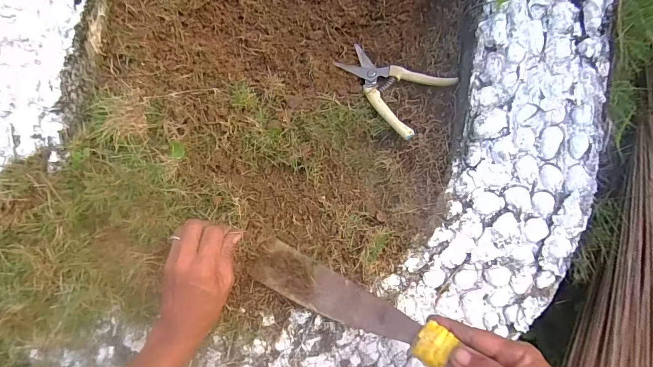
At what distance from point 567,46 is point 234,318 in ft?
1.67

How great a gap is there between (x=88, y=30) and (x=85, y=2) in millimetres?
33

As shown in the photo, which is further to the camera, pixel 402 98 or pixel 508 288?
pixel 402 98

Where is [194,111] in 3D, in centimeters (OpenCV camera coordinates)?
(-18.0, -9.8, 49.6)

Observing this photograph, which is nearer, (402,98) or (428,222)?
(428,222)

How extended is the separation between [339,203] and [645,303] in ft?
1.33

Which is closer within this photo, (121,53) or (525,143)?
(525,143)

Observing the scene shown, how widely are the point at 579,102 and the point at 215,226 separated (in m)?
0.44

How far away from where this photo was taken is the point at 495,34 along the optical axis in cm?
44.7

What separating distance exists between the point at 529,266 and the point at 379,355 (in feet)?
0.67

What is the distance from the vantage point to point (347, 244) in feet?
1.47

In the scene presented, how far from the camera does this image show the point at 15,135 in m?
0.43

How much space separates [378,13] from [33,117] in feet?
1.60

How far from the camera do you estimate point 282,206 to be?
0.47 meters

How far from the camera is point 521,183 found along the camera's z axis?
1.434 feet

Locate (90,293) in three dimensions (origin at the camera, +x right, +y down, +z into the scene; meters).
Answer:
(-0.257, 0.120, 0.397)

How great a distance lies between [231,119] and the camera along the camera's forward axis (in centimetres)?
50.2

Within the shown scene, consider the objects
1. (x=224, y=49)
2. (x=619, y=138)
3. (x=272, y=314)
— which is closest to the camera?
(x=272, y=314)

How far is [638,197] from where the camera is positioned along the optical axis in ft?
1.53

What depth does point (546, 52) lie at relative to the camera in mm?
442

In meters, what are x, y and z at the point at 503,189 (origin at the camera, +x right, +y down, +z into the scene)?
(0.213, 0.007, 0.437)

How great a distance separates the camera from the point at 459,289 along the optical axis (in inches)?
16.94

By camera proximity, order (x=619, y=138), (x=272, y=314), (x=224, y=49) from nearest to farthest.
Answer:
1. (x=272, y=314)
2. (x=619, y=138)
3. (x=224, y=49)
